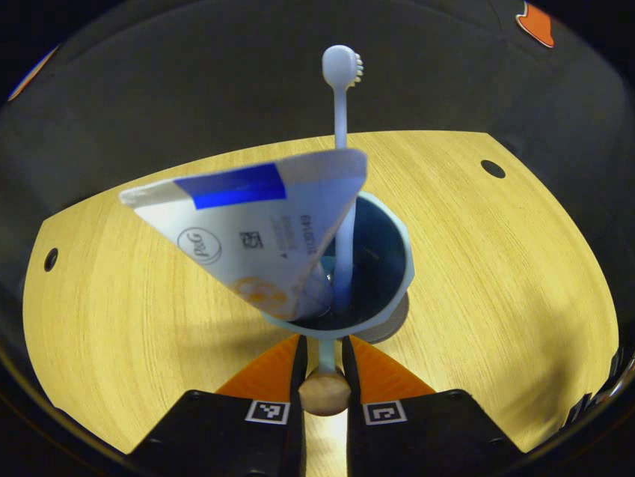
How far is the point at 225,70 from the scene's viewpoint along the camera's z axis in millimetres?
266

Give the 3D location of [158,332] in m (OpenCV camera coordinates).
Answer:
(-0.218, 0.146, 0.253)

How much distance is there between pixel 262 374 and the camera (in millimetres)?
88

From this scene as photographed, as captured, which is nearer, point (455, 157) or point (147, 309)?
point (147, 309)

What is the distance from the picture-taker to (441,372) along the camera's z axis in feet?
0.728

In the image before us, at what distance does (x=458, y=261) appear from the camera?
30.3 centimetres

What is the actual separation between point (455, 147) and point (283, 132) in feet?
1.192

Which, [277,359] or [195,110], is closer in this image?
[277,359]

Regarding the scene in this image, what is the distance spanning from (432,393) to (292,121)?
0.433 m

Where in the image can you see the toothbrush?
(341, 115)

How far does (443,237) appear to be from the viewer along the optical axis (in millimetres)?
327

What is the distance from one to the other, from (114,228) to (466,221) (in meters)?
0.644

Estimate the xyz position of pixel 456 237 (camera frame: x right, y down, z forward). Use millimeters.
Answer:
(215, -1, 326)

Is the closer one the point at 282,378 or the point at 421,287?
the point at 282,378

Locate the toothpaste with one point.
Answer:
[259, 237]

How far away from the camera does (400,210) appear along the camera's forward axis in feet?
1.147

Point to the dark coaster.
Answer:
(392, 321)

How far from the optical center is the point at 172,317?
10.47 inches

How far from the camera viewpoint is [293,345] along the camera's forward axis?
0.121m

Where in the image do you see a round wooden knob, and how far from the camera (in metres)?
(324, 394), 0.079 metres

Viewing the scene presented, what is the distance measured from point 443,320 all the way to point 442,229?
157 mm

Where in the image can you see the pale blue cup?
(390, 263)
